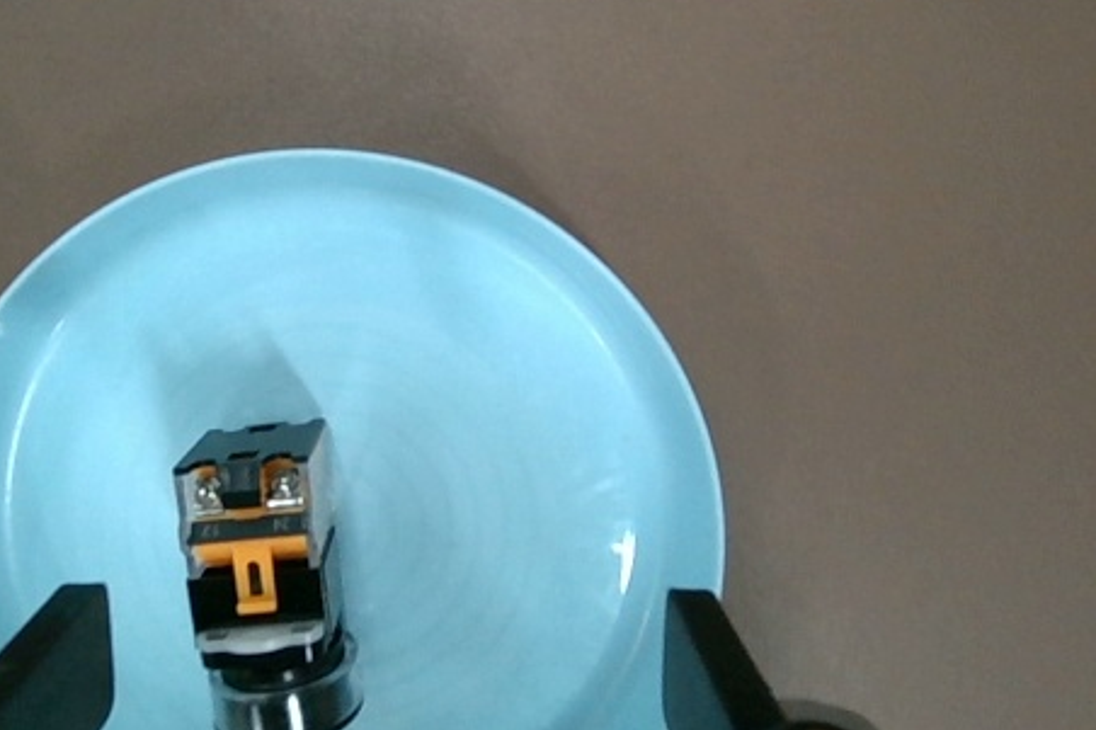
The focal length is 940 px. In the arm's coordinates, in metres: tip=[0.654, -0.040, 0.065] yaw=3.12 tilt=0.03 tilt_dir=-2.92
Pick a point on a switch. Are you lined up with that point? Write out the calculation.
Switch: pixel (260, 544)
Going straight down, the gripper lands at: (396, 516)
Offset right in the image ≈ -0.027 m
Offset up in the image ≈ 0.004 m
Image right, in the arm's axes = (cos(yaw), sin(yaw)) = (cos(3.12), sin(3.12)) = (-1.000, 0.022)
Image up, in the arm's axes = (-sin(yaw), cos(yaw)) = (-0.022, -1.000)
Move = offset right · image right + offset up · image up = -0.027 · (-1.000, 0.022) + 0.004 · (-0.022, -1.000) = (0.027, -0.005) m
New position = tip + move = (0.654, -0.040) + (0.027, -0.005) = (0.681, -0.045) m
Distance to move = √(0.027² + (-0.005)²) = 0.027 m
Lined up (within 0.02 m)? 0.027 ≥ 0.02, so no
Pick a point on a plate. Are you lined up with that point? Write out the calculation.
Plate: pixel (486, 394)
Going straight down, the gripper lands at: (396, 516)
Offset right in the image ≈ 0.022 m
Offset up in the image ≈ 0.029 m
Image right, in the arm's axes = (cos(yaw), sin(yaw)) = (cos(3.12), sin(3.12)) = (-1.000, 0.022)
Image up, in the arm's axes = (-sin(yaw), cos(yaw)) = (-0.022, -1.000)
Move = offset right · image right + offset up · image up = 0.022 · (-1.000, 0.022) + 0.029 · (-0.022, -1.000) = (-0.023, -0.029) m
New position = tip + move = (0.654, -0.040) + (-0.023, -0.029) = (0.631, -0.069) m
Distance to move = √((-0.023)² + (-0.029)²) = 0.037 m
Lined up (within 0.02 m)? 0.037 ≥ 0.02, so no
